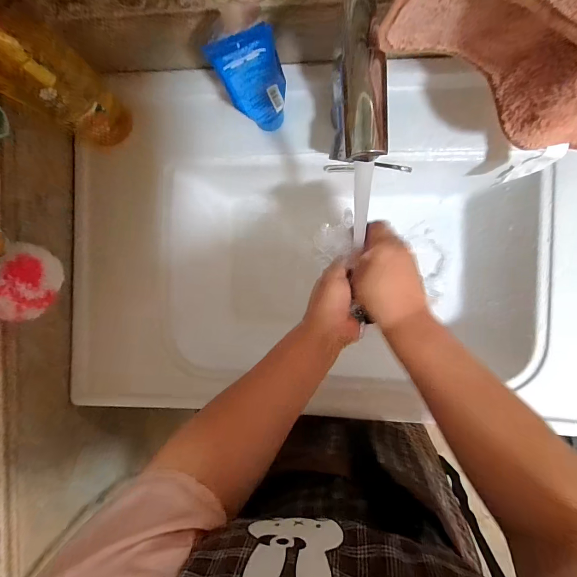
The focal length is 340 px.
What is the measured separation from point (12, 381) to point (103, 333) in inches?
4.91

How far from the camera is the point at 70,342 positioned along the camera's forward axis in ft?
1.61

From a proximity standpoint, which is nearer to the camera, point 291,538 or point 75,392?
point 291,538

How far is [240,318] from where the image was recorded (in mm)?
623

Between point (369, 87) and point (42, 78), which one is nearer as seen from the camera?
point (369, 87)

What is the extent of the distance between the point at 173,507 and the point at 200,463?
0.129 feet

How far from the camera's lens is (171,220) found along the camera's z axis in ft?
1.82

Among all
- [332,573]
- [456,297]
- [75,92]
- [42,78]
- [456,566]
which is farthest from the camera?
[456,297]

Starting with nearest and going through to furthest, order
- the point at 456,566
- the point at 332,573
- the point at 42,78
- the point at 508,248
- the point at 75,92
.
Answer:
1. the point at 332,573
2. the point at 456,566
3. the point at 42,78
4. the point at 75,92
5. the point at 508,248

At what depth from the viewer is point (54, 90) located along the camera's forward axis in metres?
0.37

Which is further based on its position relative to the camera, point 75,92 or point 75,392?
point 75,392

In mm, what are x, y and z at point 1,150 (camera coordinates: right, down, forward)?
(-331, -160, 388)

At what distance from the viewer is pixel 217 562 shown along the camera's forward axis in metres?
0.20

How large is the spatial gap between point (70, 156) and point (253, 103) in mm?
281

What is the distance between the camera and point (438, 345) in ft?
1.02

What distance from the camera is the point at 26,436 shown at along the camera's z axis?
1.402ft

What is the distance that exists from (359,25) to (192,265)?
446 mm

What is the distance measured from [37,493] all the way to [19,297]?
0.941 ft

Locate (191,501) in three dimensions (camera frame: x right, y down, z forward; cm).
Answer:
(-7.8, 17.0, 26.8)

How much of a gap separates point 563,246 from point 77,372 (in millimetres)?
747

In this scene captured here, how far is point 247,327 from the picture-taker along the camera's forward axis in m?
0.63

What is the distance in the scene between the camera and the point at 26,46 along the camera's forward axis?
333 millimetres

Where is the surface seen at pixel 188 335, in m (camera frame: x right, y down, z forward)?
(-0.177, 0.083, 0.592)
